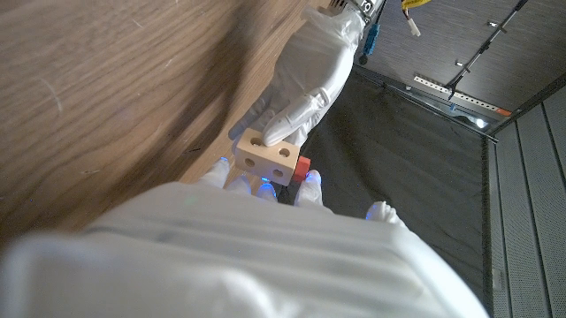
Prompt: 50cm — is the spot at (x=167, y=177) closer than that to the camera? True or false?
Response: True.

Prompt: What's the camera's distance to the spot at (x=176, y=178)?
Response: 25.2cm.

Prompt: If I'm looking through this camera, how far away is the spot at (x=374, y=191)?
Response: 76.7cm.

